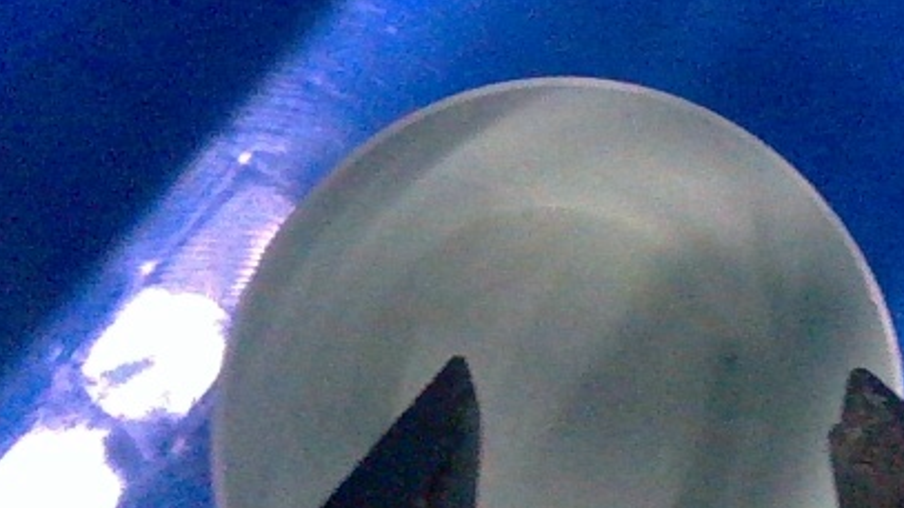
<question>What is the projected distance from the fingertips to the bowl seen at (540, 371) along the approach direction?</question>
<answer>72 mm.</answer>
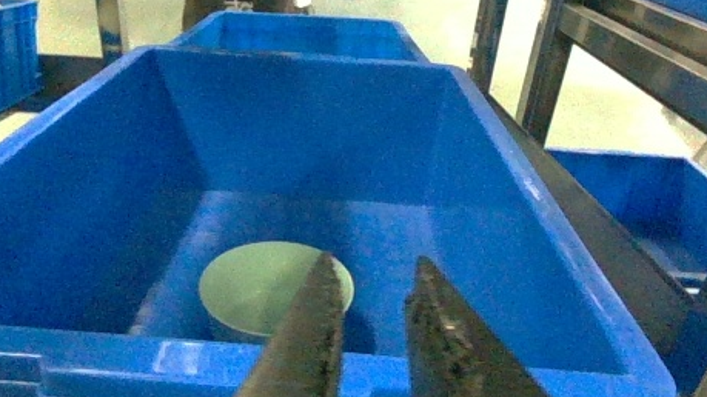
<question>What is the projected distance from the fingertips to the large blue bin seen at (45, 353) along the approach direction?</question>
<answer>76 mm.</answer>
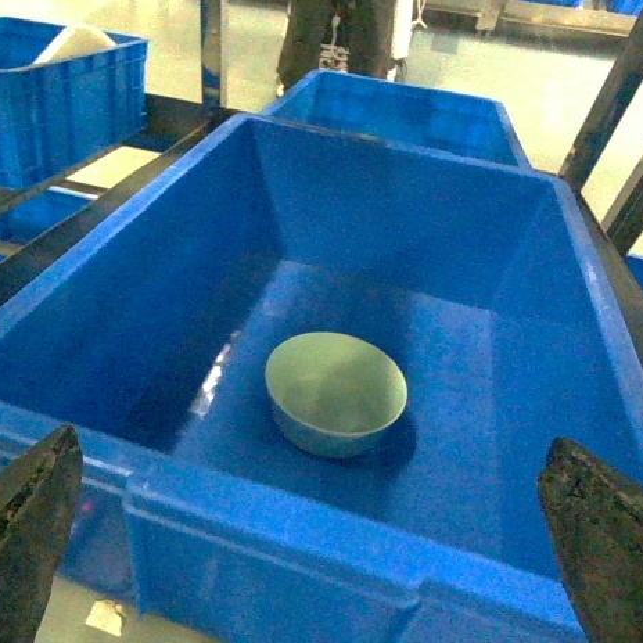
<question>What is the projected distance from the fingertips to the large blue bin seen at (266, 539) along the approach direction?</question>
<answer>61 mm.</answer>
